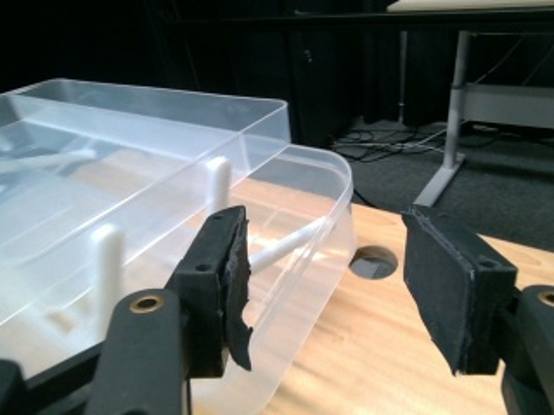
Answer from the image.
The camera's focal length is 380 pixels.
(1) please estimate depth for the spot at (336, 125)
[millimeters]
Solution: 1980 mm
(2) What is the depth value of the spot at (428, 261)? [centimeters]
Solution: 8.5 cm
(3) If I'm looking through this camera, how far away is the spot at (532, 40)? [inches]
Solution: 58.1 in
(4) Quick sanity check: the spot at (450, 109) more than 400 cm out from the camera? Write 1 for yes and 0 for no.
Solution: 0
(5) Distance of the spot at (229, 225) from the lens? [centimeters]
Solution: 9.4 cm
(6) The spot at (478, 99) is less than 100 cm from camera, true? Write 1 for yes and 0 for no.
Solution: 0
